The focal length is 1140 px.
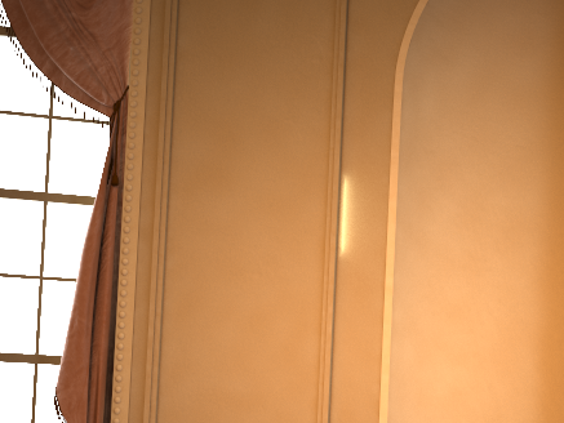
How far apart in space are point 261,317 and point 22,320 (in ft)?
3.21

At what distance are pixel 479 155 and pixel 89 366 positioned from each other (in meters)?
1.60

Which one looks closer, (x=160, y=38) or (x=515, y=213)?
(x=515, y=213)

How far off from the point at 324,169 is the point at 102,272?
2.93 ft

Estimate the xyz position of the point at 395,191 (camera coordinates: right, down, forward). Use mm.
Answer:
(387, -68, 3927)

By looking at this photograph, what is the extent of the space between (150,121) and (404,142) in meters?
0.97

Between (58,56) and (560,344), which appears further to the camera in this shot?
(58,56)

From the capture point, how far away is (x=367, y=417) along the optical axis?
3822mm

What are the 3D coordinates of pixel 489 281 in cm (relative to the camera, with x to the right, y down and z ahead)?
(74, 25, 407)

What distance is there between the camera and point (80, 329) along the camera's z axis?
4.14 metres

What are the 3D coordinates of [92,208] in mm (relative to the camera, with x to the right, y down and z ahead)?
(-728, -6, 4544)

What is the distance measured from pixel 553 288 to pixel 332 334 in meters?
0.81

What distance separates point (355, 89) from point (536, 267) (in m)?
0.90

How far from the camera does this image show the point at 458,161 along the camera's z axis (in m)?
4.13

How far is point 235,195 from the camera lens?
4.19 m

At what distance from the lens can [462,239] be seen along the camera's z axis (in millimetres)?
4085

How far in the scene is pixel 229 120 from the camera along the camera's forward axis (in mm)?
4254

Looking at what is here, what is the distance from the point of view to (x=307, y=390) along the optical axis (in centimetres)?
394

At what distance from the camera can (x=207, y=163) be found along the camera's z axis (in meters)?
4.25

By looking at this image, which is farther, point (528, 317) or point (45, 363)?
point (45, 363)

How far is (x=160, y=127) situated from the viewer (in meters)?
4.30
